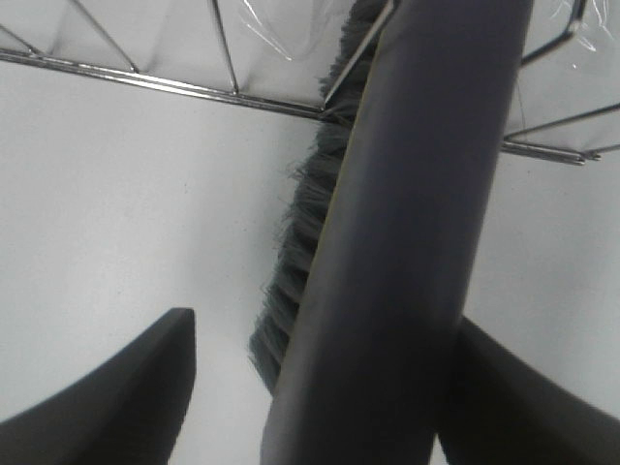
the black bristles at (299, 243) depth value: 19.6 cm
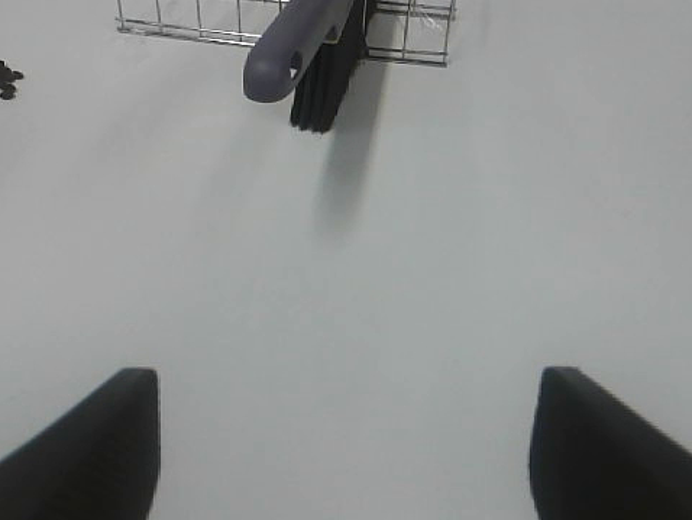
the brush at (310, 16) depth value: 44.0 cm
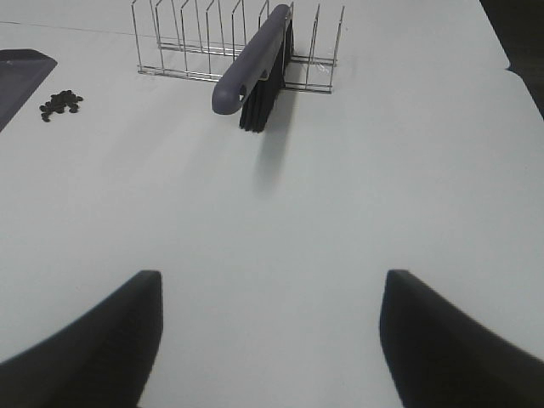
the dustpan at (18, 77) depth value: 63.0 cm
